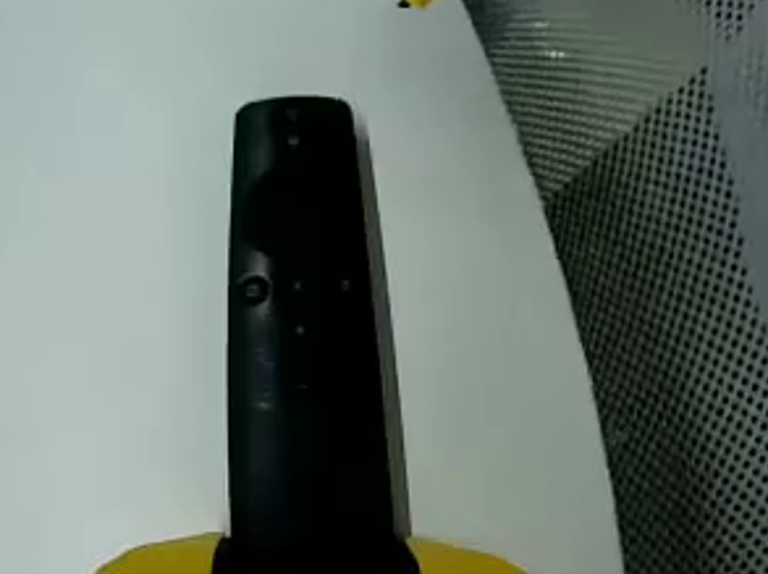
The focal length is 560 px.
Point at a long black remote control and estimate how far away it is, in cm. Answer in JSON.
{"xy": [315, 551], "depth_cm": 10.8}
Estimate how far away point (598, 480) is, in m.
0.130
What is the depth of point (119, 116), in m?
0.192
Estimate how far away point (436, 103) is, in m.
0.189
